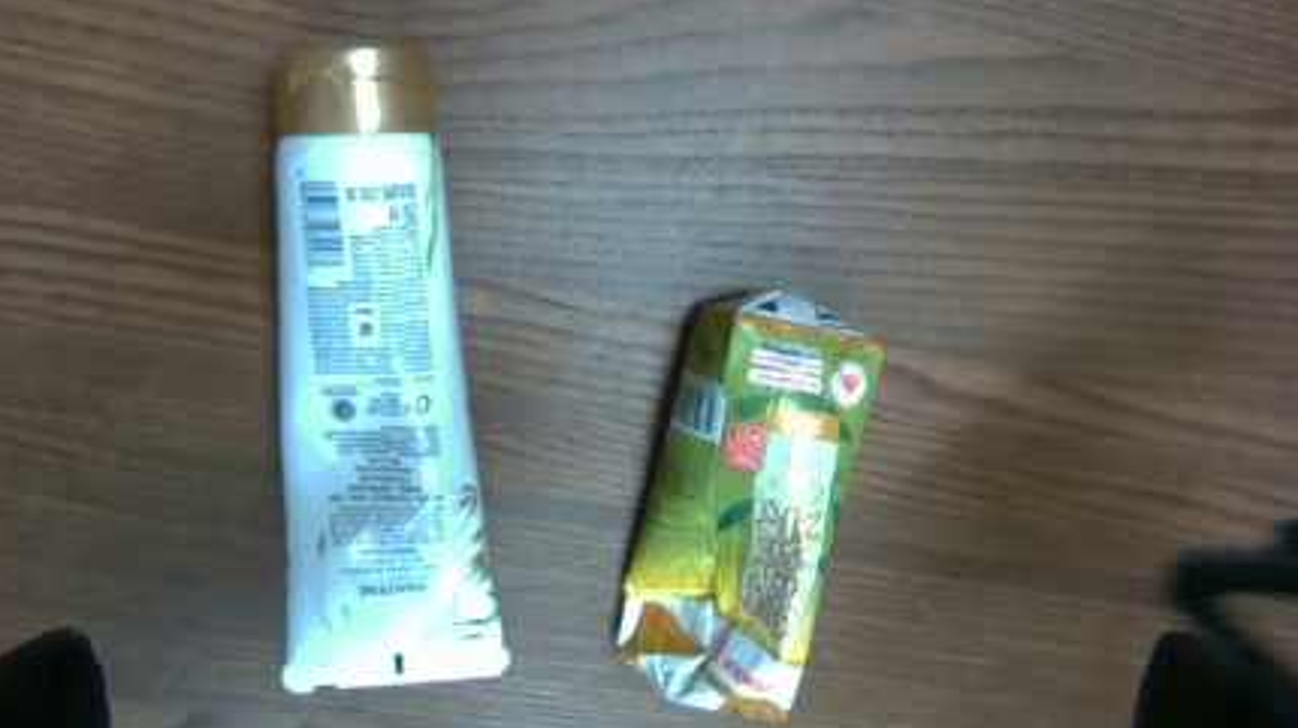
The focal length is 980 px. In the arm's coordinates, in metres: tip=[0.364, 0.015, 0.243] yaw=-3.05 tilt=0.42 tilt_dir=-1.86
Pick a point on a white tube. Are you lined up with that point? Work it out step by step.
White tube: pixel (393, 599)
Where the gripper would land: (480, 386)
Offset right in the picture ≈ -0.029 m
Offset up in the picture ≈ -0.069 m
Picture right, in the arm's axes = (cos(yaw), sin(yaw)) = (cos(-3.05), sin(-3.05)) = (-0.996, -0.091)
Picture up, in the arm's axes = (-sin(yaw), cos(yaw)) = (0.091, -0.996)
Move = offset right × picture right + offset up × picture up = -0.029 × (-0.996, -0.091) + (-0.069) × (0.091, -0.996) = (0.023, 0.071) m
Target = tip + move = (0.364, 0.015) + (0.023, 0.071) = (0.387, 0.086) m
Length of the move = √(0.023² + 0.071²) = 0.075 m
Lined up (within 0.02 m)? 0.075 ≥ 0.02, so no
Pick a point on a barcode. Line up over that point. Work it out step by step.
Barcode: pixel (701, 397)
Where the gripper would land: (480, 386)
Offset right in the picture ≈ 0.071 m
Offset up in the picture ≈ -0.001 m
Picture right, in the arm's axes = (cos(yaw), sin(yaw)) = (cos(-3.05), sin(-3.05)) = (-0.996, -0.091)
Picture up, in the arm's axes = (-sin(yaw), cos(yaw)) = (0.091, -0.996)
Move = offset right × picture right + offset up × picture up = 0.071 × (-0.996, -0.091) + (-0.001) × (0.091, -0.996) = (-0.071, -0.005) m
Target = tip + move = (0.364, 0.015) + (-0.071, -0.005) = (0.293, 0.010) m
Length of the move = √((-0.071)² + (-0.005)²) = 0.071 m
Lined up before the move (within 0.02 m)? 0.071 ≥ 0.02, so no
